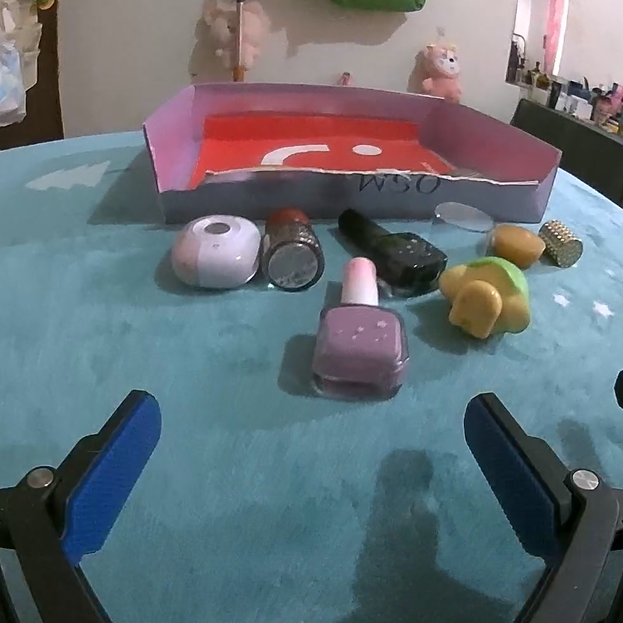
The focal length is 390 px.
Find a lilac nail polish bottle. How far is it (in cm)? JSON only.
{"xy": [359, 345], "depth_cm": 13.8}
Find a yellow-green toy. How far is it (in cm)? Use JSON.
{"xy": [487, 295], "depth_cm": 15.4}
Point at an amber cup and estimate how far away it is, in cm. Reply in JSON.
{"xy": [518, 245], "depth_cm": 22.3}
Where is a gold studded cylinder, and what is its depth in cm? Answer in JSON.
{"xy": [562, 246], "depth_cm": 22.9}
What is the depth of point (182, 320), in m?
0.168
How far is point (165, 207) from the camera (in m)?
0.228
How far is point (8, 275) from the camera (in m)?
0.184
